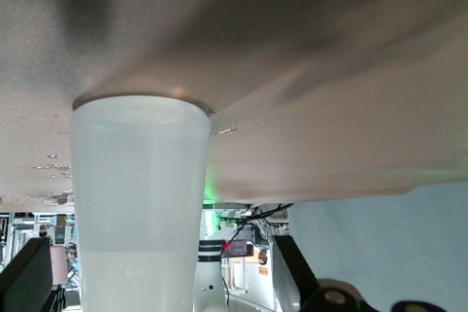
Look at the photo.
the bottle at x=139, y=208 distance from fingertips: 2.0 centimeters
